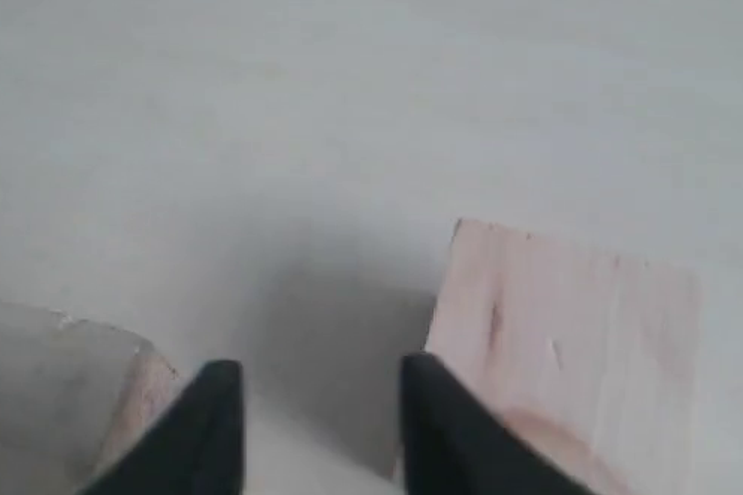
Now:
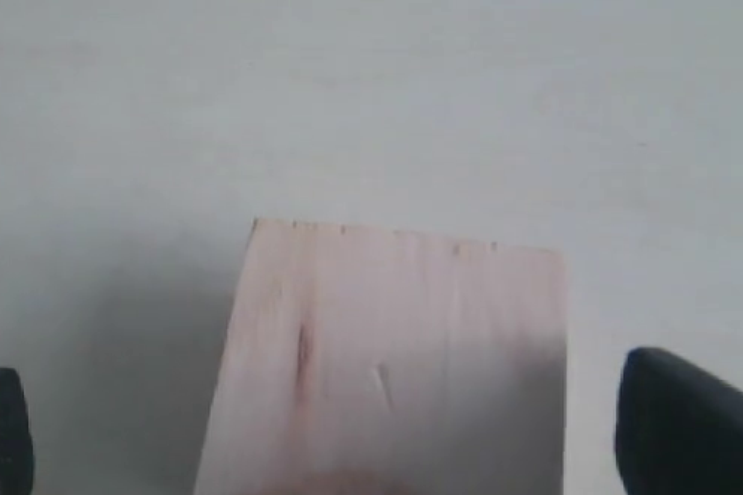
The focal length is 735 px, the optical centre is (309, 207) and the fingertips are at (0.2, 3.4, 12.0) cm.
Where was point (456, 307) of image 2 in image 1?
[615, 305]
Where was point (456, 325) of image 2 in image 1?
[614, 319]
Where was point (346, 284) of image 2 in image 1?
[531, 275]
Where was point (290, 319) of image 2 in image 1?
[487, 296]
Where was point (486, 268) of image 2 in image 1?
[640, 278]
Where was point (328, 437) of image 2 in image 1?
[513, 386]
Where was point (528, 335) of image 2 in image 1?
[670, 334]
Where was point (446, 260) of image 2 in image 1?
[609, 269]
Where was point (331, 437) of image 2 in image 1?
[515, 387]
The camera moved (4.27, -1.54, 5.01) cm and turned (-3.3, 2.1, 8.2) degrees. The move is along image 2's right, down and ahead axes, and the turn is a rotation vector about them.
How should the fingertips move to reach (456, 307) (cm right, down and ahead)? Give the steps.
Match in image 1: (615, 305)
Lens distortion: small
With the camera's turn undone = (615, 305) rotated by (3.3, -2.1, -8.2) degrees = (590, 219)
Parallax in x = 590 - 456 = 134 px
Pixels from centre = 590 - 309 = 281 px
Depth = (focal length · move right - pixels from centre · move ahead) / parallax = (735 · 4.27 - 281 · 5.01) / 134 = (3138.45 - 1407.81) / 134 = 1730.64 / 134 = 12.9 cm
Right of the camera = (x - centre x) · depth / focal length = (456 - 309) · 12.9 / 735 = 2.6 cm
Down from the camera = (y - centre y) · depth / focal length = (307 - 207) · 12.9 / 735 = 1.8 cm
From the fingertips = (right, down, depth) - fingertips = (2.6, 1.8, 12.9) - (0.2, 3.4, 12.0) = (2.4, -1.6, 0.9) cm
Is that point where the fingertips would close? maybe
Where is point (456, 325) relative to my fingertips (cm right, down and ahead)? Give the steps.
Match in image 1: (614, 319)
Lens distortion: small
With the camera's turn undone = (614, 319) rotated by (3.3, -2.1, -8.2) degrees = (591, 233)
Parallax in x = 591 - 456 = 135 px
Pixels from centre = 591 - 309 = 282 px
Depth = (focal length · move right - pixels from centre · move ahead) / parallax = (735 · 4.27 - 282 · 5.01) / 135 = (3138.45 - 1412.82) / 135 = 1725.63 / 135 = 12.8 cm
Right of the camera = (x - centre x) · depth / focal length = (456 - 309) · 12.8 / 735 = 2.6 cm
Down from the camera = (y - centre y) · depth / focal length = (325 - 207) · 12.8 / 735 = 2.1 cm
From the fingertips = (right, down, depth) - fingertips = (2.6, 2.1, 12.8) - (0.2, 3.4, 12.0) = (2.4, -1.3, 0.8) cm
Is that point where the fingertips would close? maybe
